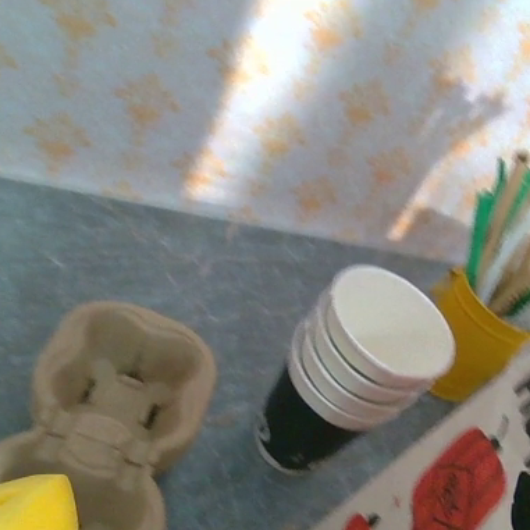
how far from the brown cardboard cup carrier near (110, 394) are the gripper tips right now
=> about 0.313 m
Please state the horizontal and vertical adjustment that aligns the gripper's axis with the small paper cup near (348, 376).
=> right: 0.034 m / down: 0.112 m
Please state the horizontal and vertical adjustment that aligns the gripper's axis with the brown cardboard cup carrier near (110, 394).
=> left: 0.126 m / down: 0.154 m
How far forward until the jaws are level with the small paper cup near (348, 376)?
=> about 0.205 m
